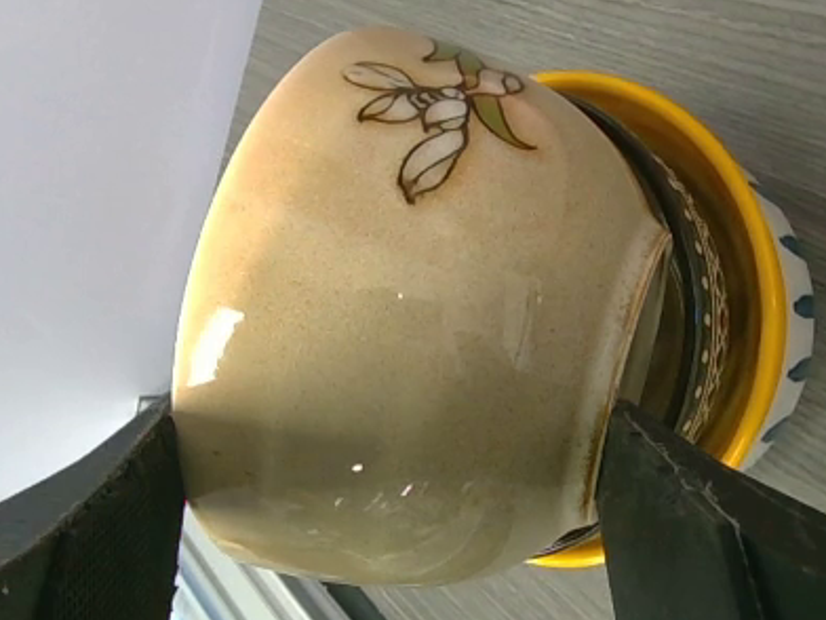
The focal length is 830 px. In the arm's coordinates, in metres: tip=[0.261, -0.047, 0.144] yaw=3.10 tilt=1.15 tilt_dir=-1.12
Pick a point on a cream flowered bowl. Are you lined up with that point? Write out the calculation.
Cream flowered bowl: pixel (426, 287)
Where the gripper would land, going straight down: (402, 424)
Offset right in the picture ≈ 0.023 m
Offset up in the picture ≈ 0.022 m
Picture right, in the arm's axes = (cos(yaw), sin(yaw)) = (cos(3.10), sin(3.10)) = (-0.999, 0.042)
Picture up, in the arm's axes = (-sin(yaw), cos(yaw)) = (-0.042, -0.999)
Move = offset right × picture right + offset up × picture up = 0.023 × (-0.999, 0.042) + 0.022 × (-0.042, -0.999) = (-0.024, -0.021) m
Goal = tip + move = (0.261, -0.047) + (-0.024, -0.021) = (0.237, -0.068) m
Distance to move = √((-0.024)² + (-0.021)²) = 0.032 m
Lined up (within 0.02 m)? 0.032 ≥ 0.02, so no
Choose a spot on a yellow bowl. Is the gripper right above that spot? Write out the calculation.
Yellow bowl: pixel (679, 140)
Where the gripper would land, going straight down: (402, 424)
Offset right in the picture ≈ 0.020 m
Offset up in the picture ≈ 0.061 m
Picture right, in the arm's axes = (cos(yaw), sin(yaw)) = (cos(3.10), sin(3.10)) = (-0.999, 0.042)
Picture up, in the arm's axes = (-sin(yaw), cos(yaw)) = (-0.042, -0.999)
Move = offset right × picture right + offset up × picture up = 0.020 × (-0.999, 0.042) + 0.061 × (-0.042, -0.999) = (-0.023, -0.060) m
Goal = tip + move = (0.261, -0.047) + (-0.023, -0.060) = (0.238, -0.107) m
Distance to move = √((-0.023)² + (-0.060)²) = 0.064 m
Lined up (within 0.02 m)? 0.064 ≥ 0.02, so no
